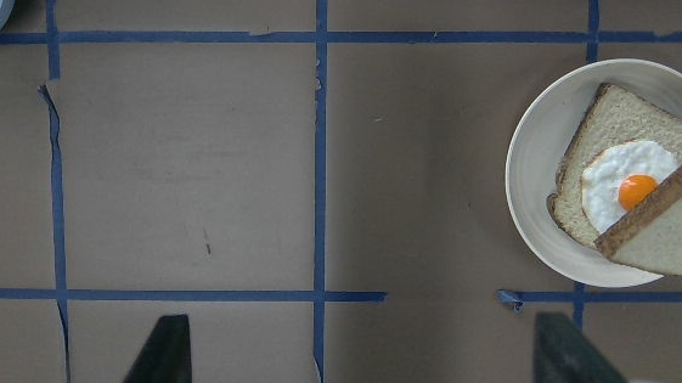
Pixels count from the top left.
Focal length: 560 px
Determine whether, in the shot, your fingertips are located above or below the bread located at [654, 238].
below
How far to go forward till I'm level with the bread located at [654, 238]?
roughly 275 millimeters
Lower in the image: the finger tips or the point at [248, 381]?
the point at [248, 381]
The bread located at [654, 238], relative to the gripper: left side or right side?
right
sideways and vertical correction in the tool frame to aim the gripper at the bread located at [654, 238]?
right: 255 millimeters / down: 61 millimeters
